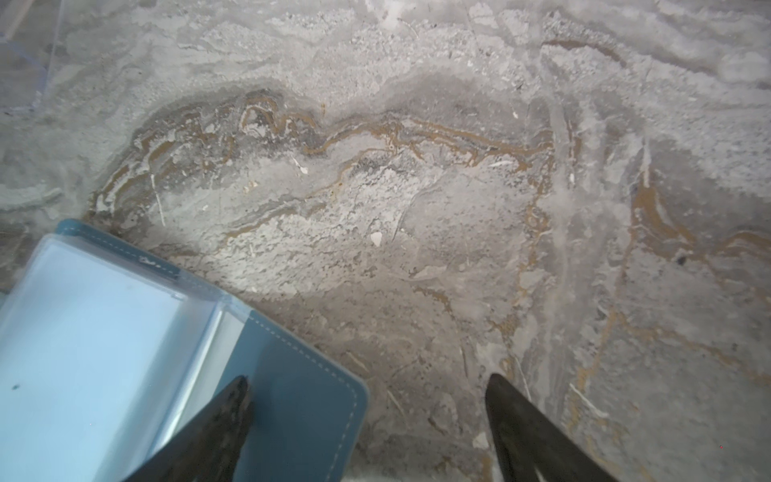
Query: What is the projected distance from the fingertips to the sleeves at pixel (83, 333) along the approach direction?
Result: Approx. 22 mm
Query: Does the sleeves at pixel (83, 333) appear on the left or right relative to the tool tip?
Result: Left
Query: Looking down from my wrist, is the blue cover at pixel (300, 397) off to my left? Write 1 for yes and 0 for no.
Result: 1
